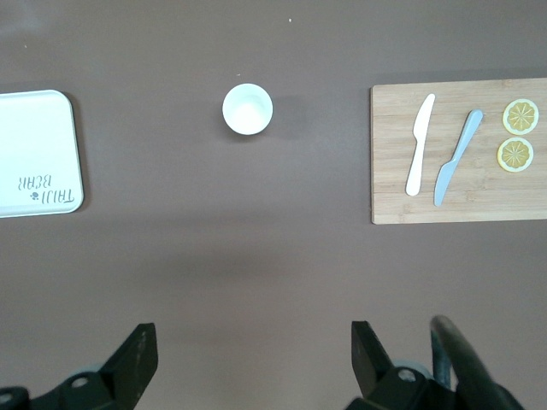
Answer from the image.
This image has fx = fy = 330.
Operator: From the camera's point of view, is the point at (258, 40) more than 42 centimeters away? True or false?
Robot: true
Operator: Checking: how far is the point at (384, 166) from the point at (153, 343) in cm?
Robot: approx 50.4 centimeters
Operator: Looking at this photo, is the point at (153, 343) farther from the camera than the point at (493, 51)? True or false?
Robot: false
Operator: So how far away from us is the point at (329, 120) in this picture in cm?
Robot: Estimated at 57.7 centimeters.
